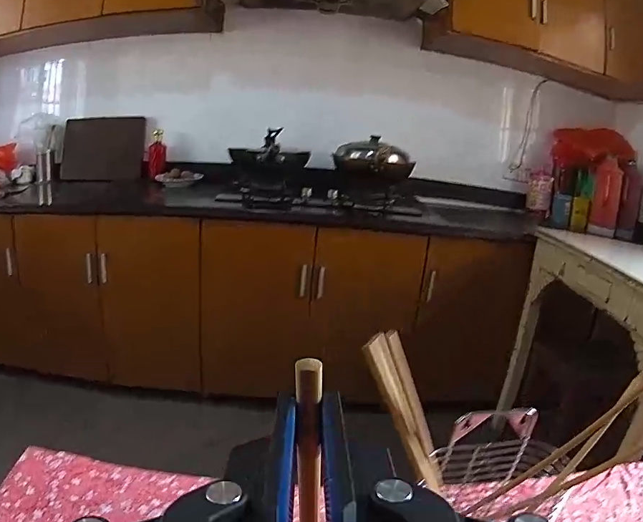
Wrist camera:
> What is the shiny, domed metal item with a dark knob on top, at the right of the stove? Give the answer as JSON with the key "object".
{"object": "pan lid"}
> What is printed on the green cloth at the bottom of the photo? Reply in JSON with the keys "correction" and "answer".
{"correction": "The cloth is pink, not green.", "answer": "small pale flowers"}
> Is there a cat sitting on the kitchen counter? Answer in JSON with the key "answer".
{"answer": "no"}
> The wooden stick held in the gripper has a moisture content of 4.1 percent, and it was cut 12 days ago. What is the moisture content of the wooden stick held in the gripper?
Its moisture content is 4.1 percent.
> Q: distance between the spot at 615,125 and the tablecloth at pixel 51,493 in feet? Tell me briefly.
approx 8.6 feet
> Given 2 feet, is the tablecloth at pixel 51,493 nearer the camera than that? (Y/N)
Y.
